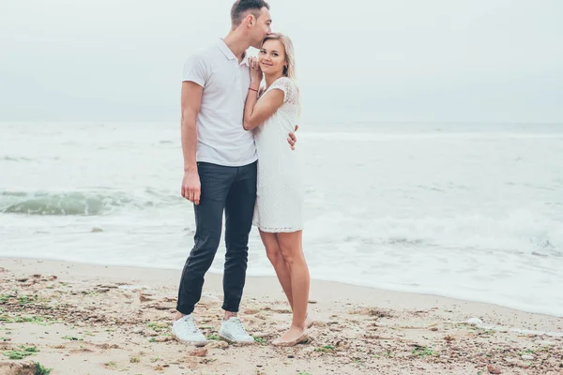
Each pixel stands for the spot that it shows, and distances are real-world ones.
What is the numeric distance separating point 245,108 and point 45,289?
2.71m

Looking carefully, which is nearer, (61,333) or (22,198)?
(61,333)

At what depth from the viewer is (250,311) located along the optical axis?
4.57 meters

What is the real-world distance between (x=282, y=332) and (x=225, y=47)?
1.88 meters

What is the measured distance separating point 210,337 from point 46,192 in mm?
9174

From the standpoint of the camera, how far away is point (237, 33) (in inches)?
134

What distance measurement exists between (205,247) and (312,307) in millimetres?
1871

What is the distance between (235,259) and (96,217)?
280 inches

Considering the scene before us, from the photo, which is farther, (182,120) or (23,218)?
(23,218)

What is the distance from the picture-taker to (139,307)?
14.6 feet

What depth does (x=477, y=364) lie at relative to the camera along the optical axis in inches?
132

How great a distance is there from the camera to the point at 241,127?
3414 mm

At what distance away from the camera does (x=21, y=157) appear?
17797 millimetres

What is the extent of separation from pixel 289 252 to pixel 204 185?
0.66 meters

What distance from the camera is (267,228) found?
3.47m

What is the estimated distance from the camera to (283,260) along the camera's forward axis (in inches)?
144

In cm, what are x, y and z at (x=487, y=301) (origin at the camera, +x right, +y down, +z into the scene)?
(186, 103, 534)

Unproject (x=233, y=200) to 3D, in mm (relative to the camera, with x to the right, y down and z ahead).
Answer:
(-288, 75, 3514)

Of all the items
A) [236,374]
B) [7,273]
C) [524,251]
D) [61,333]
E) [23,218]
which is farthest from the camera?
[23,218]

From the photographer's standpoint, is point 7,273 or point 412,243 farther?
point 412,243

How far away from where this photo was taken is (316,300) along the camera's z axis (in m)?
5.22

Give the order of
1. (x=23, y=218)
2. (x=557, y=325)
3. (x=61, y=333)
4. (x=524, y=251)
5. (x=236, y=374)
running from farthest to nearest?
(x=23, y=218) > (x=524, y=251) > (x=557, y=325) > (x=61, y=333) > (x=236, y=374)

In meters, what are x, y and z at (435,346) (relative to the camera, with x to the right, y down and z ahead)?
(0.97, 1.00, 3.70)
